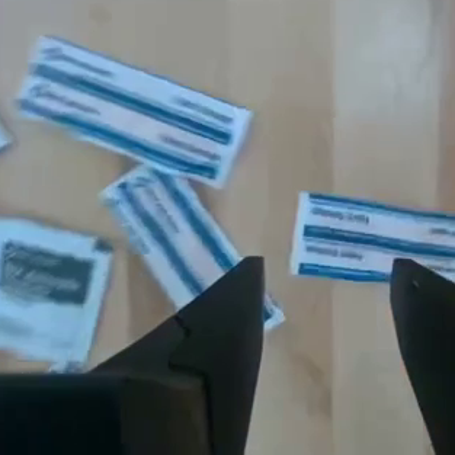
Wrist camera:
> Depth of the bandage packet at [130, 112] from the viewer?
About 18.6 cm
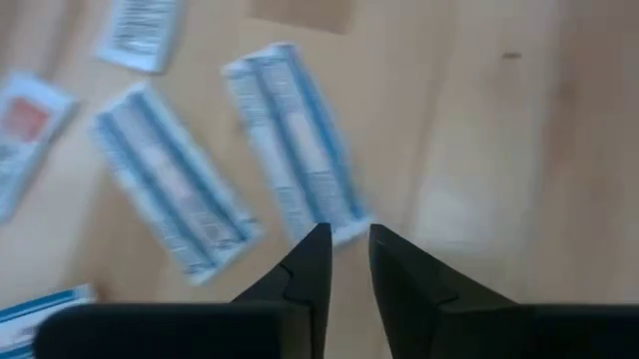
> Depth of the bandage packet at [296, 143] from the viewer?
About 13.5 cm
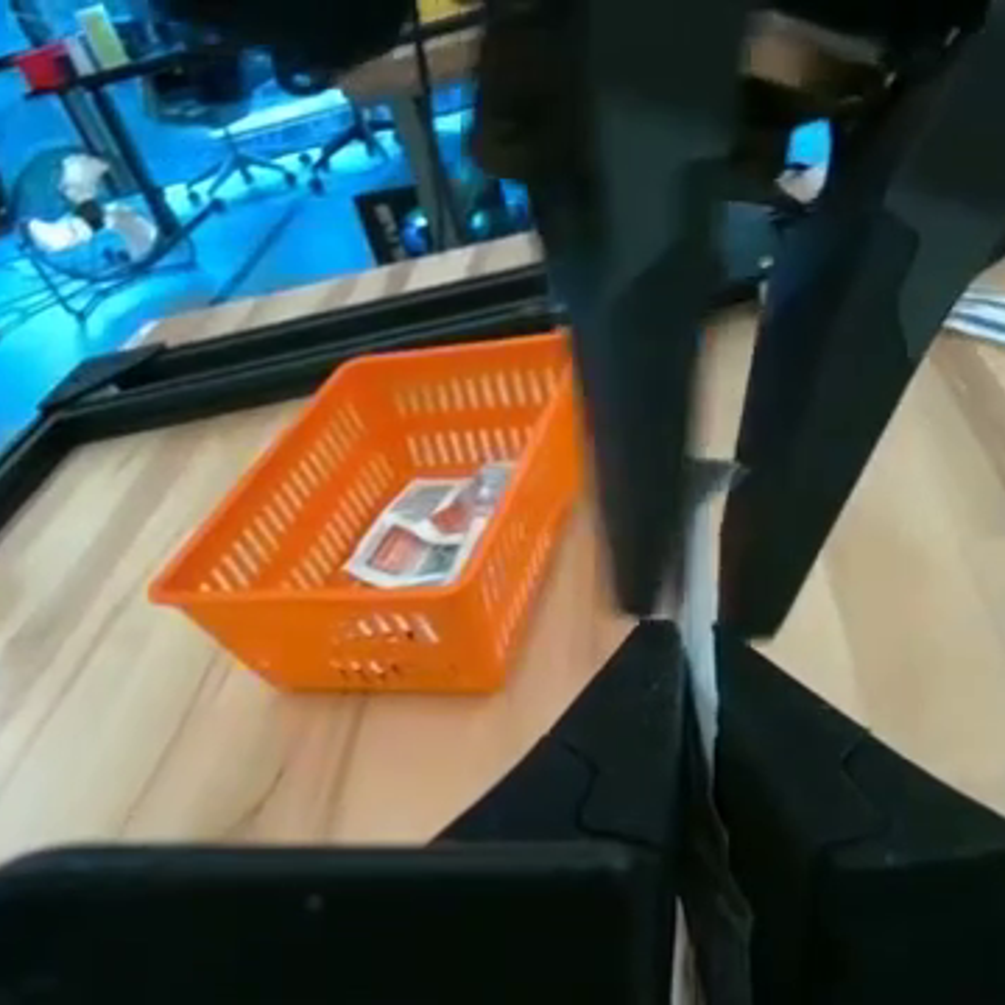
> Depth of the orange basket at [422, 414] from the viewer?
About 40.3 cm
